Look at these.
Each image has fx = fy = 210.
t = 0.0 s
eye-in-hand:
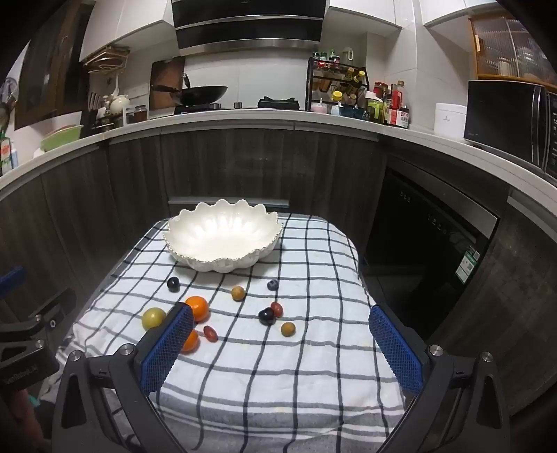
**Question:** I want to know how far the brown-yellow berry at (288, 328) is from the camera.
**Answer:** The camera sees the brown-yellow berry at (288, 328) at a depth of 0.32 m.

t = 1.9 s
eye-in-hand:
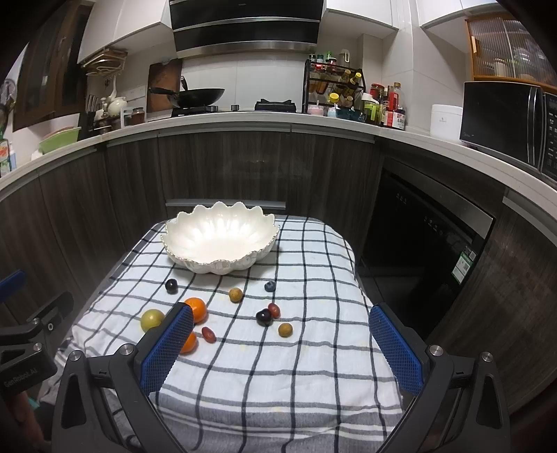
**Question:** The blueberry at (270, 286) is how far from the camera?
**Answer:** The distance from the camera to the blueberry at (270, 286) comes out to 0.41 m.

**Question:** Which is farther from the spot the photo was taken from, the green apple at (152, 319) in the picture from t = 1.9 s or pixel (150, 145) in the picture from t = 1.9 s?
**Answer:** Comparing how far the green apple at (152, 319) in the picture from t = 1.9 s and pixel (150, 145) in the picture from t = 1.9 s are from the camera, the farther is pixel (150, 145) in the picture from t = 1.9 s.

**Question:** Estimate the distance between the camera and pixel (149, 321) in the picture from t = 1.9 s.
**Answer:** Looking through the camera, pixel (149, 321) in the picture from t = 1.9 s is about 0.27 m away.

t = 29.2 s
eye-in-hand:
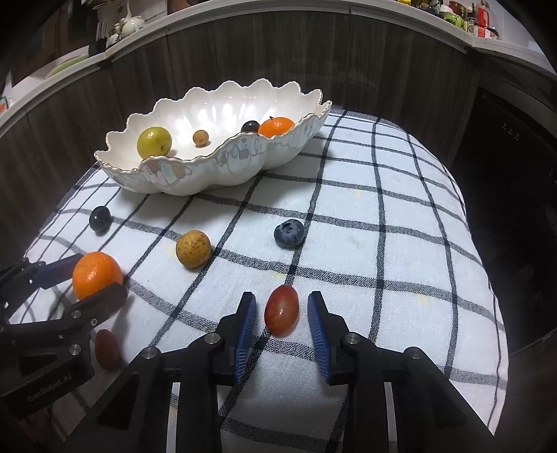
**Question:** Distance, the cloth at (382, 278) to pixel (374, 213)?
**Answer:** Going straight from the cloth at (382, 278) to pixel (374, 213) covers 0.07 m.

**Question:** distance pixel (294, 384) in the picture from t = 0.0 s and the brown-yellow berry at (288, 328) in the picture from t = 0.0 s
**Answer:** The segment joining pixel (294, 384) in the picture from t = 0.0 s and the brown-yellow berry at (288, 328) in the picture from t = 0.0 s has a length of 0.09 m.

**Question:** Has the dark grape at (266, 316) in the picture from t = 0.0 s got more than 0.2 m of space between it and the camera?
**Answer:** yes

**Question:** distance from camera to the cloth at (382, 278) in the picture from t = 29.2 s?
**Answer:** By my estimate, the cloth at (382, 278) in the picture from t = 29.2 s is 0.13 m from the camera.

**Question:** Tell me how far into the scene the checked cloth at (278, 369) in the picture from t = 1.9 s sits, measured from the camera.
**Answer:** The distance from the camera to the checked cloth at (278, 369) in the picture from t = 1.9 s comes out to 0.27 m.

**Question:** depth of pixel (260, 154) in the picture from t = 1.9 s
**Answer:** The camera sees pixel (260, 154) in the picture from t = 1.9 s at a depth of 0.83 m.

